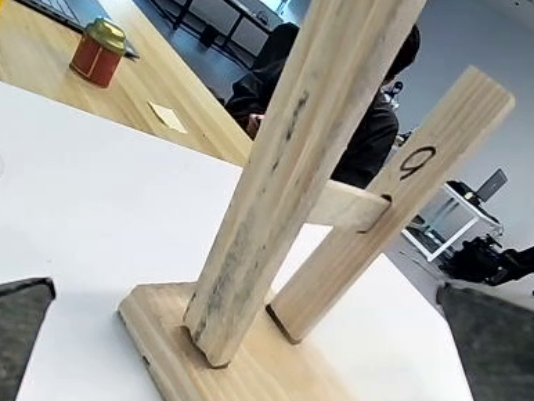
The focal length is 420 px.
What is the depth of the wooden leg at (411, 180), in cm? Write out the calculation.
Real size ≈ 20.7 cm
Endpoints: (285, 330), (494, 83)
Apparent size = √((494 − 285)² + (330 − 83)²) = 324 px
Depth = focal length × real size / apparent size = 420 × 20.7 / 324 = 26.8 cm
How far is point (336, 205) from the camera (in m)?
0.227
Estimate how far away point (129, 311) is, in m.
0.252
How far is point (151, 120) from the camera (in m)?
0.582
